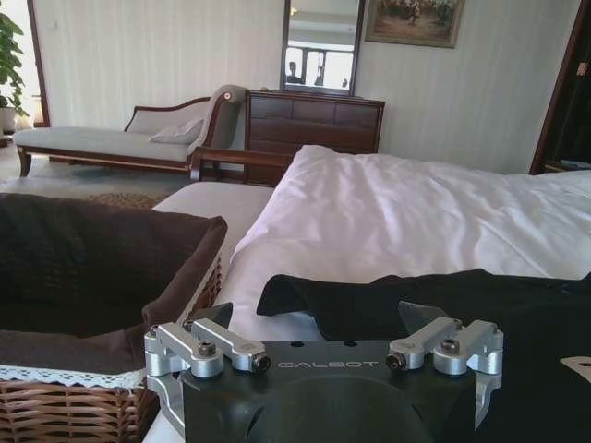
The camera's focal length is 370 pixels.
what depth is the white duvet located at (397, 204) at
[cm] 85cm
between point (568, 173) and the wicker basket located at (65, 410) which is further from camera point (568, 173)
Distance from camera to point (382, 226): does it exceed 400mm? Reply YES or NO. YES
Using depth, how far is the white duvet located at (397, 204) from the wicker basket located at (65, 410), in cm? 73cm
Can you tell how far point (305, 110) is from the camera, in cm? 291cm
